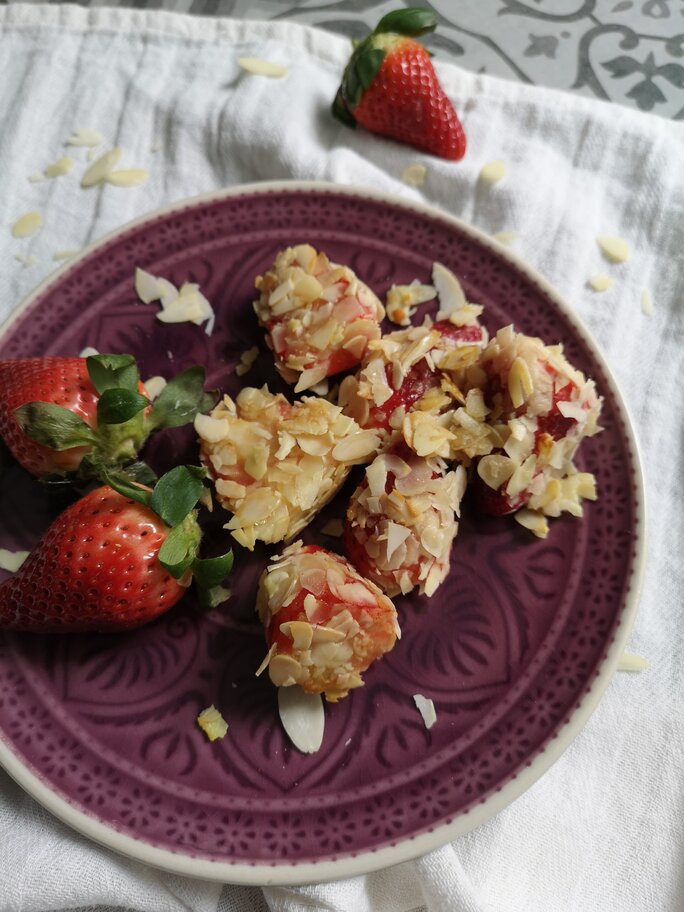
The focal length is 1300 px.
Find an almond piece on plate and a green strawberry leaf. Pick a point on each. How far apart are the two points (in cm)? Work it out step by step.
Almond piece on plate: pixel (302, 718), depth ~ 31.4 cm
Green strawberry leaf: pixel (54, 425), depth ~ 31.3 cm
Difference in the image plane ~ 9.3 cm
Depth difference = 31.4 - 31.3 = 0.1 cm
Straight-line distance = sqrt(difference in the image plane**2 + depth difference**2) = sqrt(9.3**2 + 0.1**2) = 9.3 cm
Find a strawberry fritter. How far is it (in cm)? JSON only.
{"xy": [535, 430], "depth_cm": 32.4}
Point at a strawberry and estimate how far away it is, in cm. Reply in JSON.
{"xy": [400, 88], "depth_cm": 38.4}
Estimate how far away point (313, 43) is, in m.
0.42
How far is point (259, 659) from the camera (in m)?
0.32
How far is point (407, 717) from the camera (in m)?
0.32
